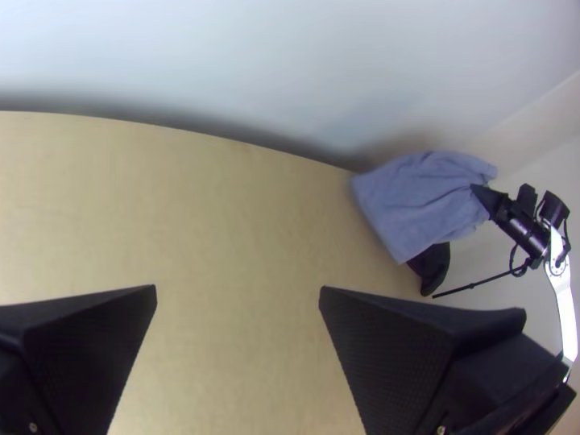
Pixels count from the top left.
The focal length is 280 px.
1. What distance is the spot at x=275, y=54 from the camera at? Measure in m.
0.421 meters
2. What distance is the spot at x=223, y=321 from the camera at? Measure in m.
0.316 meters
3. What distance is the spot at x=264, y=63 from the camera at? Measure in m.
0.434 meters
